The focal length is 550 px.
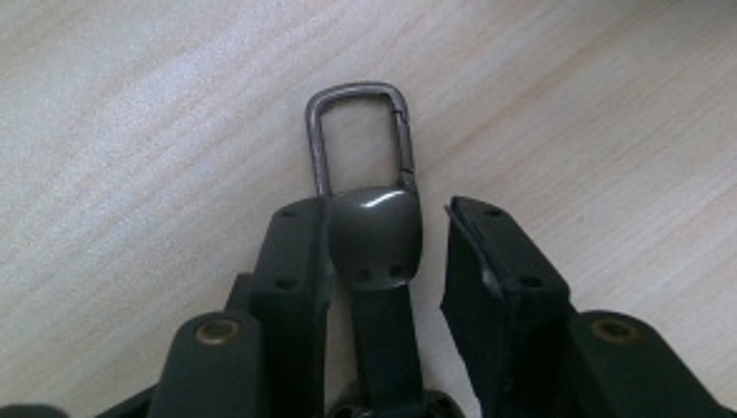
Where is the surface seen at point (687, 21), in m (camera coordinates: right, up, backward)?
(0.072, 0.043, -0.128)

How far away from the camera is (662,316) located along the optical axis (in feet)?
0.45

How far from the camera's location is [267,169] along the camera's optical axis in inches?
4.57

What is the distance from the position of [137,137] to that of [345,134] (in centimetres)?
4.4

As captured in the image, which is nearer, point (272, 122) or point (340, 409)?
point (340, 409)

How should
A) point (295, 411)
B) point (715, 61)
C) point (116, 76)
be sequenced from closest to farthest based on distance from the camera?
1. point (295, 411)
2. point (116, 76)
3. point (715, 61)

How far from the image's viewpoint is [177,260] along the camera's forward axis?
0.378 feet

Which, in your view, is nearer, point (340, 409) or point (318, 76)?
point (340, 409)

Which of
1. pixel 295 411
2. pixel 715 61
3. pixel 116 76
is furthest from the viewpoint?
pixel 715 61

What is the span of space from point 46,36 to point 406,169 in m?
0.08

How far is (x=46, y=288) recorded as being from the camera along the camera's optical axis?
111 millimetres

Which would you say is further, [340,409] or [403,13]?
[403,13]

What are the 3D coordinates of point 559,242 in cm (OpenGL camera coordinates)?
(4.4, -0.8, -12.9)

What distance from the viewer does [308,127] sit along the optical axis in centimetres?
11.4

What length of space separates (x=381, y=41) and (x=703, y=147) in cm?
8.0

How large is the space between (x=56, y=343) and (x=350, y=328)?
65 mm

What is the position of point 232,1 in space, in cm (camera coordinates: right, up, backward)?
(-2.8, 4.3, -11.1)

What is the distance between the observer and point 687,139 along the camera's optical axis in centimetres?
13.2

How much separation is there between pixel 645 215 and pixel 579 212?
16 mm

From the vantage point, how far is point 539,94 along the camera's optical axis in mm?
124

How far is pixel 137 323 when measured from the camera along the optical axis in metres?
0.12

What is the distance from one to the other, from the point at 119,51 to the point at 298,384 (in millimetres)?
77

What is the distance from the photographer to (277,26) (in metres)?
0.11
